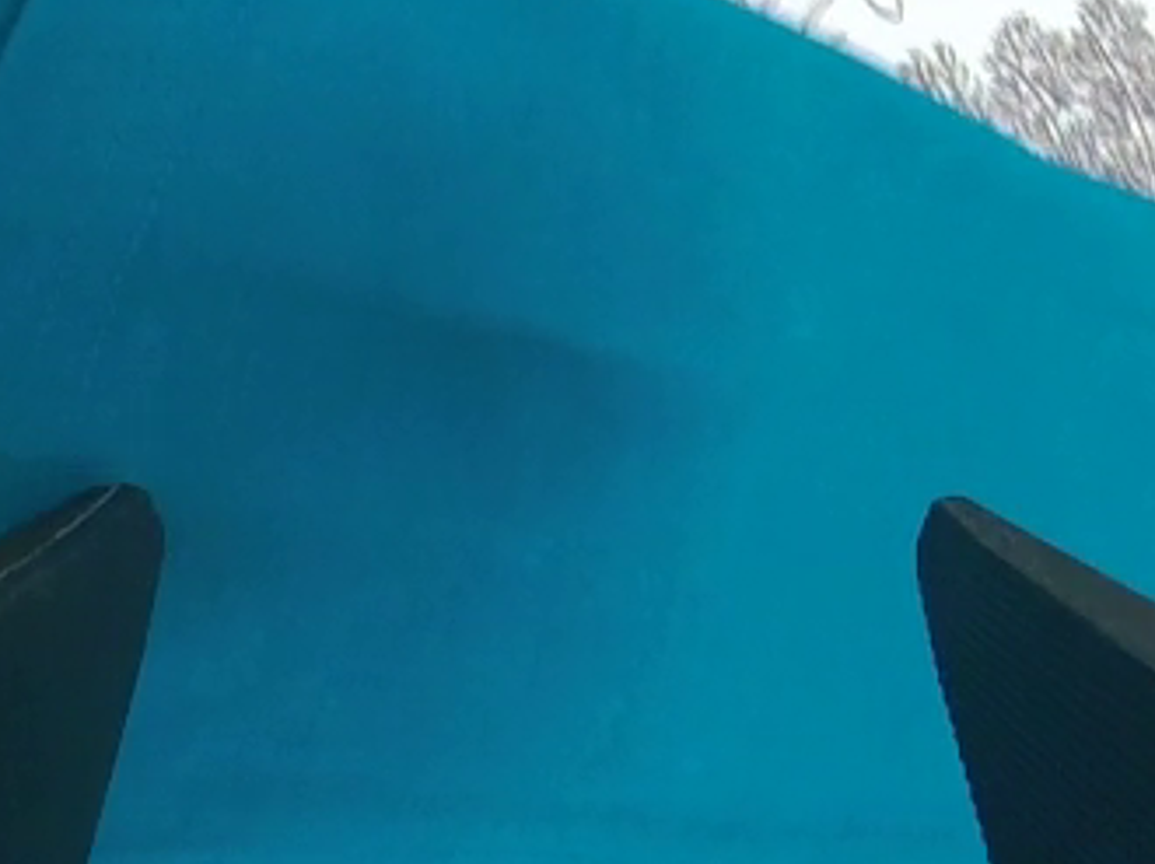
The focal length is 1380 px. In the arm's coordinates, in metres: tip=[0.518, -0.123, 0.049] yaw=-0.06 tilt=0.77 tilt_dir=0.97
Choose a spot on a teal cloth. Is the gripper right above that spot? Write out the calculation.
Teal cloth: pixel (547, 327)
Spot straight below the gripper: (432, 452)
Gap right in the picture: about 0.016 m
Gap up in the picture: about 0.015 m
Picture right, in the arm's axes = (cos(yaw), sin(yaw)) = (cos(-0.06), sin(-0.06)) = (0.998, -0.060)
Picture up, in the arm's axes = (-sin(yaw), cos(yaw)) = (0.060, 0.998)
Move = gap right * picture right + gap up * picture up = 0.016 * (0.998, -0.060) + 0.015 * (0.060, 0.998) = (0.017, 0.014) m
New position = tip + move = (0.518, -0.123) + (0.017, 0.014) = (0.535, -0.109) m
Distance to move = sqrt(0.017^2 + 0.014^2) = 0.022 m
Lined up (within 0.02 m)? 0.022 >= 0.02, so no
